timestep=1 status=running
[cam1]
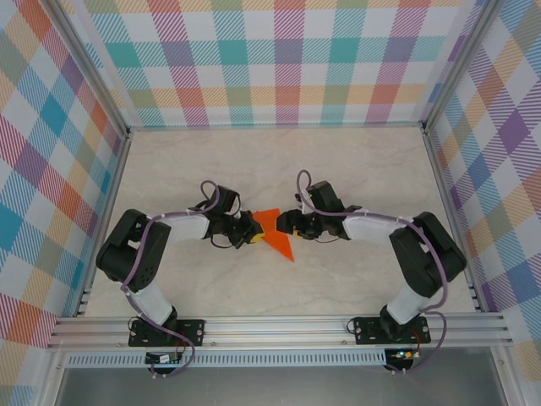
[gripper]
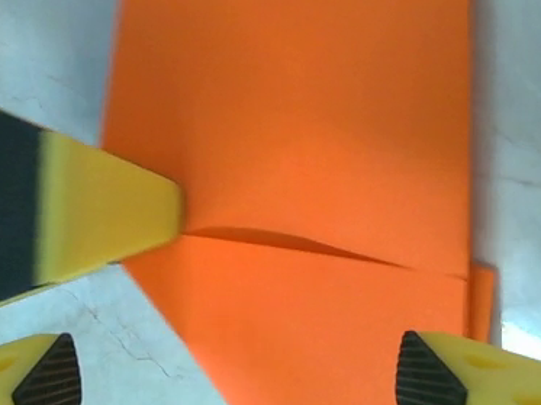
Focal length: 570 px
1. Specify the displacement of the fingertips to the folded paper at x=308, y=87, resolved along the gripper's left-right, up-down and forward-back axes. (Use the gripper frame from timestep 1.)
1.7 centimeters right, then 2.5 centimeters up, then 6.2 centimeters forward
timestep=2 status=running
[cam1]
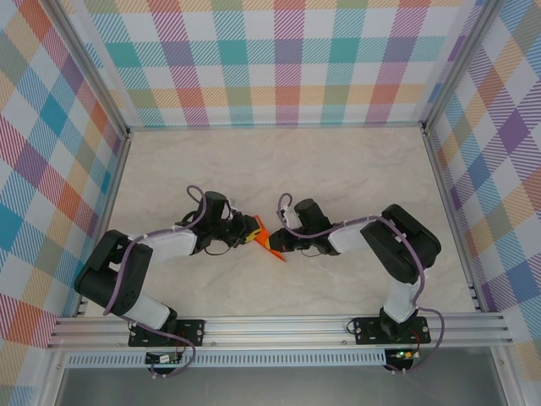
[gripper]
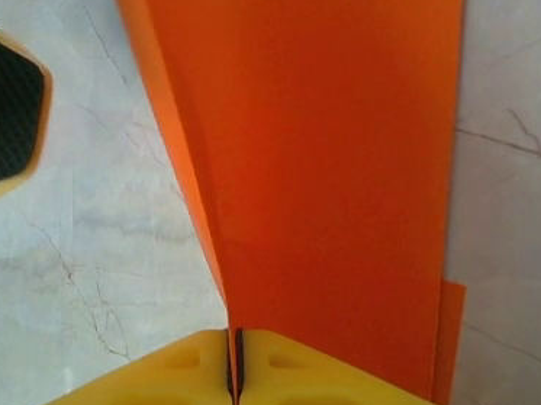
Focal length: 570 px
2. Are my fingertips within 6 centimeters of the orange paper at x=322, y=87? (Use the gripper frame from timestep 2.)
yes
